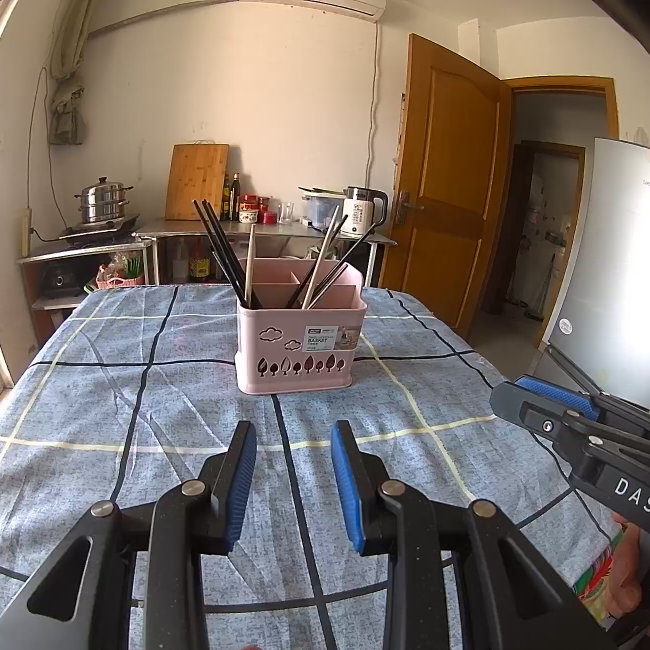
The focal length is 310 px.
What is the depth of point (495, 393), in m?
0.134
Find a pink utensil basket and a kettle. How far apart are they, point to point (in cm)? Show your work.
Pink utensil basket: at (289, 350), depth: about 35.4 cm
Kettle: at (359, 204), depth: about 125.8 cm
Difference across the image: about 72.0 cm
Depth difference = 125.8 - 35.4 = 90.4 cm
Total distance = sqrt(difference across the image^2 + depth difference^2) = sqrt(72.0^2 + 90.4^2) = 115.6 cm
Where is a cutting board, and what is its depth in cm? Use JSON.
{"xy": [198, 168], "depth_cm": 137.1}
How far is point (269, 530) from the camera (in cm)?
21.7
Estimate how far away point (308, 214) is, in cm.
155.2
